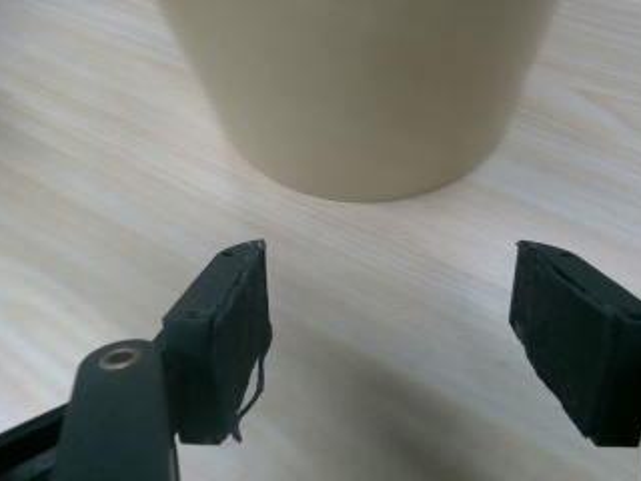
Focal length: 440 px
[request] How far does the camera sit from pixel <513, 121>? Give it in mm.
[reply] It's about 183 millimeters away.
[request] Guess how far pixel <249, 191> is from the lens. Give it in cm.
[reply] Close to 17.6 centimeters.
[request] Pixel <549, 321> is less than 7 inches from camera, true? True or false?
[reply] true
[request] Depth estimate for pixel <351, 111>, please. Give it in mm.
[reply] That's 129 millimeters.
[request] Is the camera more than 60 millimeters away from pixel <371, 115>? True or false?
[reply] true
